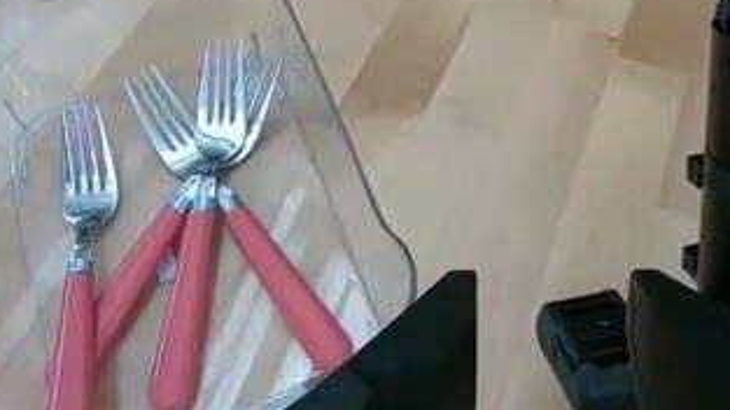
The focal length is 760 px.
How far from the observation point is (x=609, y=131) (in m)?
0.421

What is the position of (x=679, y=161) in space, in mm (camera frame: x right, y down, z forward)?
(179, -24, 407)

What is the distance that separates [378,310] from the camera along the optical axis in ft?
1.235

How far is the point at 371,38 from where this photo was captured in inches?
18.36

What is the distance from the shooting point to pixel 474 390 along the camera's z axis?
0.306 feet

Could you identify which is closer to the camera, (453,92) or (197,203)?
(197,203)

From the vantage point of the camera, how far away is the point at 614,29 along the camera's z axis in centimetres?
46.0

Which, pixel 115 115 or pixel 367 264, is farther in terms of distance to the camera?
pixel 115 115

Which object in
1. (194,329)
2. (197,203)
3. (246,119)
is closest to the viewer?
(194,329)

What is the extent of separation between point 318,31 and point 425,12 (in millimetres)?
68

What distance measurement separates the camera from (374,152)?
1.390 ft

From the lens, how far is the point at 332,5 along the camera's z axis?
482 millimetres

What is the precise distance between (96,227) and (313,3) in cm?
18.8

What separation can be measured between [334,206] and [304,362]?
0.086m

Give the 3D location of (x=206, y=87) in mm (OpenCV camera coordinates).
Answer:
(-88, -67, 442)

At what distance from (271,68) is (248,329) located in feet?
0.533

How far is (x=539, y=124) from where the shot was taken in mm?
426

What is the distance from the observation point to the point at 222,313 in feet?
1.240

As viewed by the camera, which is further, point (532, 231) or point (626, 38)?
point (626, 38)

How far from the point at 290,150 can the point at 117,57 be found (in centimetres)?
12.6

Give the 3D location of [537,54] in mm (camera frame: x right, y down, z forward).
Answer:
(107, -93, 452)

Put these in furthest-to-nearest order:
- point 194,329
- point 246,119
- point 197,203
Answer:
point 246,119 → point 197,203 → point 194,329

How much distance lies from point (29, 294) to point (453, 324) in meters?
0.354
